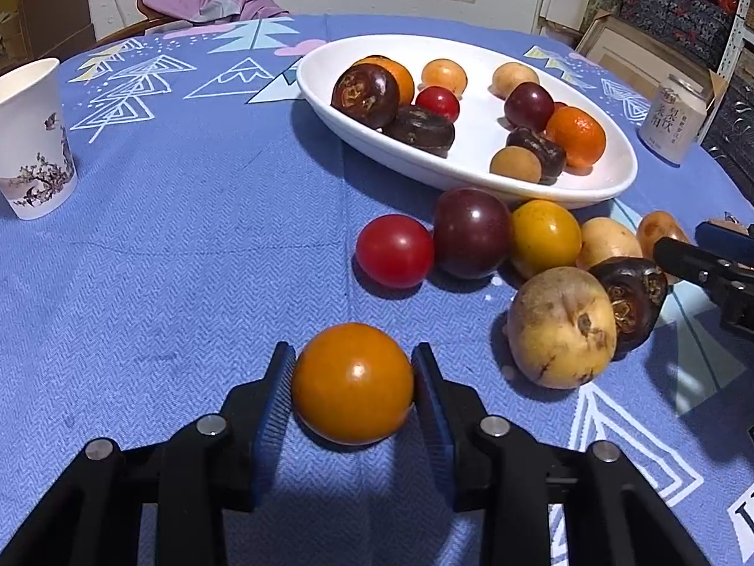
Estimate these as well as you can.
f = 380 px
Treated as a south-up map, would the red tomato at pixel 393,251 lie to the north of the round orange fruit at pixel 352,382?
No.
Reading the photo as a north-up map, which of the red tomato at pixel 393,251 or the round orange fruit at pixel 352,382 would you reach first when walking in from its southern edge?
The round orange fruit.
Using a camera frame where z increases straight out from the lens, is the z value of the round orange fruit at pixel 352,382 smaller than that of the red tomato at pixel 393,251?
Yes.
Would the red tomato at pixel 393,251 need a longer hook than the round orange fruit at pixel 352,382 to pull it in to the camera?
Yes.
